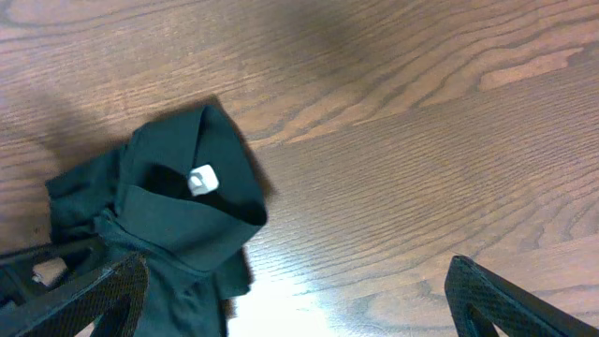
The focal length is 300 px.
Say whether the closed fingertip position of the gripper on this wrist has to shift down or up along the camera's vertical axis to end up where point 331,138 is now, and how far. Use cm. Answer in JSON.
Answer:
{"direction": "up", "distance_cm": 6.7}

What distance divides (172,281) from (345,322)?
0.602 feet

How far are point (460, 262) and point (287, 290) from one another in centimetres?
26.5

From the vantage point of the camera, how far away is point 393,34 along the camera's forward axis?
342mm

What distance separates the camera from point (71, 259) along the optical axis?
0.953 ft

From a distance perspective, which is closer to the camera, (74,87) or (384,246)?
(384,246)

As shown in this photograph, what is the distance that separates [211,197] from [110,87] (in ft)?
0.592

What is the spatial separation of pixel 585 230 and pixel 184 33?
1.609 ft

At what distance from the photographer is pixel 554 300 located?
0.314 m

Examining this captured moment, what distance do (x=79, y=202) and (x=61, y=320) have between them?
0.299 m

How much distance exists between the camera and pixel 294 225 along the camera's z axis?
13.03 inches

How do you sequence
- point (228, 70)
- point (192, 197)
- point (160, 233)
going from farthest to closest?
1. point (228, 70)
2. point (192, 197)
3. point (160, 233)

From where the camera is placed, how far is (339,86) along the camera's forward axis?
0.340 metres

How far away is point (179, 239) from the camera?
0.952 ft

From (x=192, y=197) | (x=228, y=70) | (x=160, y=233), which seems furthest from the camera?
(x=228, y=70)

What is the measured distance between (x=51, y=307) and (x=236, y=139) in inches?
10.84

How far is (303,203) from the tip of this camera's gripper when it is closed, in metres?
0.238

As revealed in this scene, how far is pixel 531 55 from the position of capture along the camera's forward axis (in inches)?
13.15

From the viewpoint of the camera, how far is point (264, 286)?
12.88 inches

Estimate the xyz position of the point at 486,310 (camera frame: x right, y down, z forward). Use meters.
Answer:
(0.048, 0.036, 0.077)

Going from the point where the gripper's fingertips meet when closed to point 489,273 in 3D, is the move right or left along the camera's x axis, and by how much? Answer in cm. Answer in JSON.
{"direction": "right", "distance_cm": 5.1}

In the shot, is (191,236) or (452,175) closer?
(191,236)

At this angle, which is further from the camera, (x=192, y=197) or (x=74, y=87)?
(x=74, y=87)

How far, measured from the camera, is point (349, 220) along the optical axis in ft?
1.079

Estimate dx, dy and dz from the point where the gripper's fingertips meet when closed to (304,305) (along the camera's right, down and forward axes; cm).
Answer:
(0.9, 11.3, 22.9)

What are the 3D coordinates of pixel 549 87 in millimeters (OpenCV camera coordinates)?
(278, -88, 331)

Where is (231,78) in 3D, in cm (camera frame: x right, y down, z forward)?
(-7.4, -10.2, 34.6)
